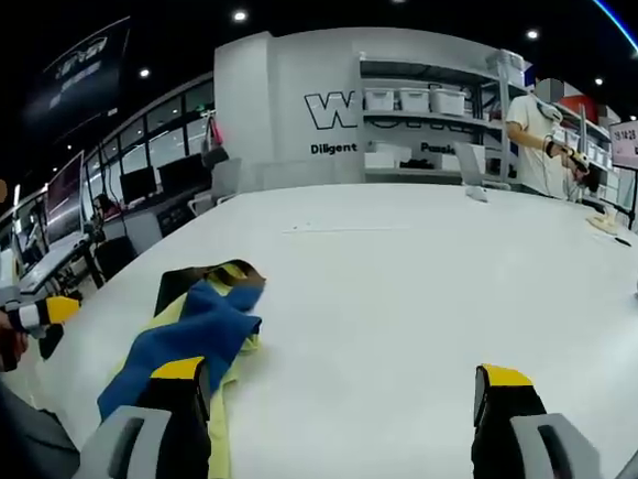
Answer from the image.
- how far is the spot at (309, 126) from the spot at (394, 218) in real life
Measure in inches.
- About 91.5 inches.
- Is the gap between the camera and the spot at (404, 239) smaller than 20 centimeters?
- No
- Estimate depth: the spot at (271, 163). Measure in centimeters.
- I'd say 119.5 centimeters.
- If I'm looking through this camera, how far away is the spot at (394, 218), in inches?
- 22.2 inches, roughly.
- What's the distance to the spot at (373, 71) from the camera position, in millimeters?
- 1942 millimeters.
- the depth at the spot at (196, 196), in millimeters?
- Its depth is about 2215 millimeters.
